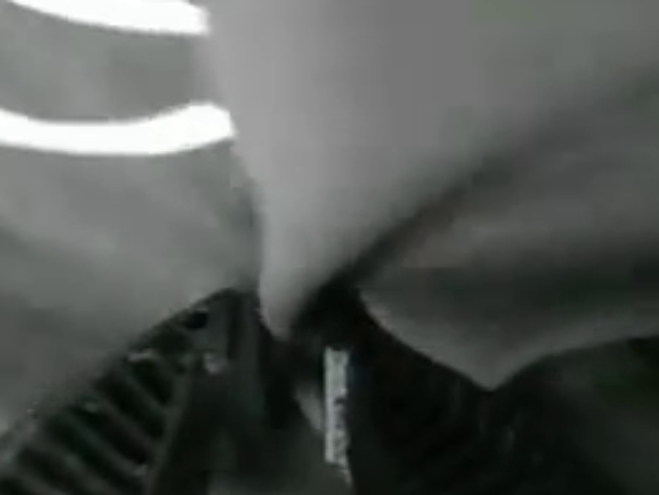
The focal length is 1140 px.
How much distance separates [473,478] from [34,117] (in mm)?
62

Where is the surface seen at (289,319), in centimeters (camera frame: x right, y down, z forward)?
(-0.4, 0.8, 12.7)

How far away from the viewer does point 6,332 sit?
0.454 ft

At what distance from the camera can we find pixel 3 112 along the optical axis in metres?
0.13

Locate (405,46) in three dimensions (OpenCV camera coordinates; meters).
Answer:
(0.007, -0.019, 0.109)

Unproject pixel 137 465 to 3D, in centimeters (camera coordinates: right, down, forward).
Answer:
(-1.7, 1.9, 10.2)

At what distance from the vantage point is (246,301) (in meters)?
0.13

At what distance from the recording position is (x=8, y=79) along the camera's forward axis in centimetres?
12.4

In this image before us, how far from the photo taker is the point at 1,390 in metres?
0.14

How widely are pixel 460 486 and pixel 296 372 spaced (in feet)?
0.11

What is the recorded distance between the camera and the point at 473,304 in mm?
119

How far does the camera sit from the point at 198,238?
13.0 centimetres

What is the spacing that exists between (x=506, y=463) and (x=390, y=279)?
1.07 inches

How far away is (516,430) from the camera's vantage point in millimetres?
105

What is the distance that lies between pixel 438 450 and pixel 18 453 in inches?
1.44

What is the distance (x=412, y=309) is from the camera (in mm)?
121
